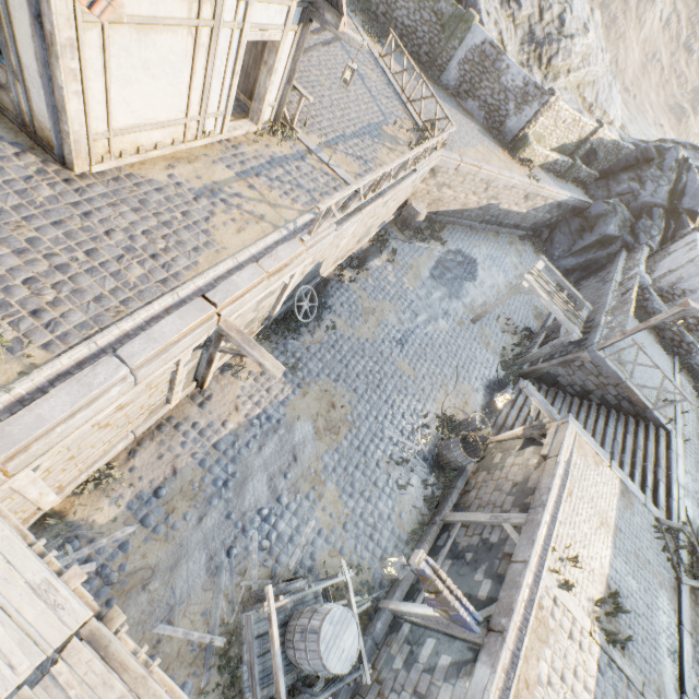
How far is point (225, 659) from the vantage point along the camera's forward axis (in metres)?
6.55

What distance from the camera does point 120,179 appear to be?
22.3 ft

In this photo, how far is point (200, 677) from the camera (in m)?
6.36

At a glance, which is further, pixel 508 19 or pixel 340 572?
pixel 508 19

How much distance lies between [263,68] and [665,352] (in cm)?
2020

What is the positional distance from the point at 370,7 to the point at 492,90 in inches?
335

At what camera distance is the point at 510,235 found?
2323cm

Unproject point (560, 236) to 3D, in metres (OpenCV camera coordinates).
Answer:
(14.41, -7.71, 23.83)

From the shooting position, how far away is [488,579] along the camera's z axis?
738 centimetres

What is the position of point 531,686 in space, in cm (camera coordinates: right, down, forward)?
(300, 555, 576)

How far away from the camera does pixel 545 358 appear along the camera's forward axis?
15367 millimetres

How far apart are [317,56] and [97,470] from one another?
1643cm

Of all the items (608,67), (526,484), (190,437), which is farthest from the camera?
(608,67)

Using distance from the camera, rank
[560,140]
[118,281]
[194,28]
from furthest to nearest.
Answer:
[560,140], [194,28], [118,281]

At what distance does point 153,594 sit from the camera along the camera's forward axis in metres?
6.60

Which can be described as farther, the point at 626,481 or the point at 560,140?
the point at 560,140

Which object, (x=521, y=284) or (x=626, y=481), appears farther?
(x=521, y=284)

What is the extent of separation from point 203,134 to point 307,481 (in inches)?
344

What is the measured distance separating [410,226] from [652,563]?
14809 mm

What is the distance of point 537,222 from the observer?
2342 centimetres

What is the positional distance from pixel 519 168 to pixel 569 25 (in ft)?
46.5

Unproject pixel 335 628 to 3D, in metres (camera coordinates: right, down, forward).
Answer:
(-0.24, 4.89, 6.12)

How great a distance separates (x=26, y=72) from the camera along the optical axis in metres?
5.38
